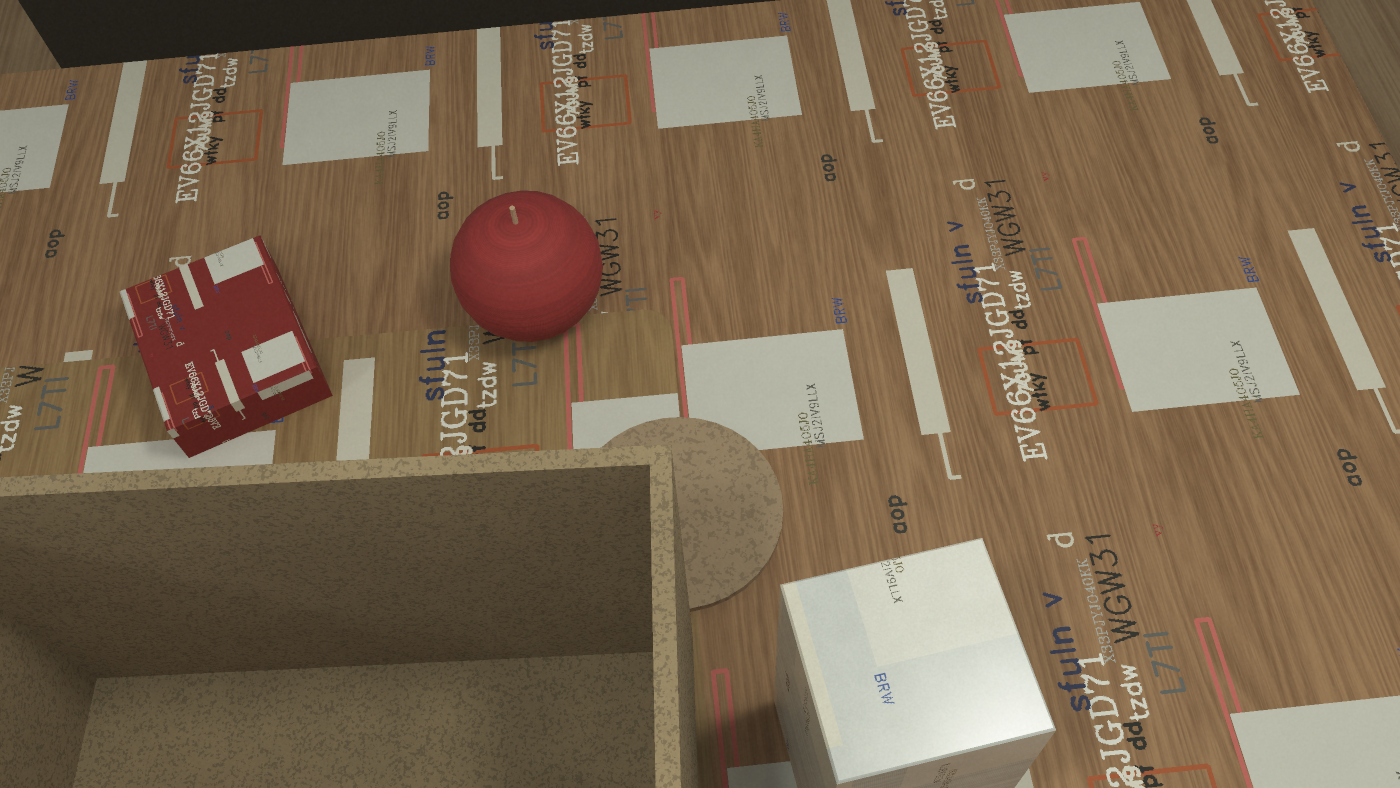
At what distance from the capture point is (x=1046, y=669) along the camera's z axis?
20.50 inches

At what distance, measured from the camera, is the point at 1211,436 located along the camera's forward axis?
575 mm

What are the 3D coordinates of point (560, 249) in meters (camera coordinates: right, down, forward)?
(-0.063, -0.066, 0.568)

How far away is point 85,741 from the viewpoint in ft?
1.692

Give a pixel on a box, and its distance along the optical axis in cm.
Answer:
[907,676], 39.3 cm

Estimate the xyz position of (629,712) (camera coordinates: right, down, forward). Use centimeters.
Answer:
(-2.9, 13.1, 51.4)

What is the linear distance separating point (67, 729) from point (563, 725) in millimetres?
200

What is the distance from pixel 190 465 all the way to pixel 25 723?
0.145 m

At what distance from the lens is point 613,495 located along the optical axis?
401 millimetres

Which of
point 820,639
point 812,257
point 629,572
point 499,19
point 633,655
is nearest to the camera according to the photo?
point 820,639

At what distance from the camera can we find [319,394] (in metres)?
0.596

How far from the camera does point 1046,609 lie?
1.753ft

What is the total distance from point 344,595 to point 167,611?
69 millimetres

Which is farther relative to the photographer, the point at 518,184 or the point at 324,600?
the point at 518,184

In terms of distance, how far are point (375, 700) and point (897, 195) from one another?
359 mm

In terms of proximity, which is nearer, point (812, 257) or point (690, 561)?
point (690, 561)

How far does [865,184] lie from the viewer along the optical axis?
0.660m

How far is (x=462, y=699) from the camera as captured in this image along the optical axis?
0.519 meters
